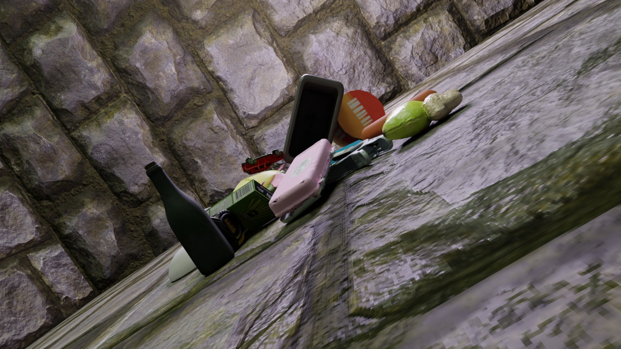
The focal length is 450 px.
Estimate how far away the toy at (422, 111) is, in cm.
61.8
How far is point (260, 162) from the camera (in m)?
0.902
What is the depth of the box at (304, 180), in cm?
66.8
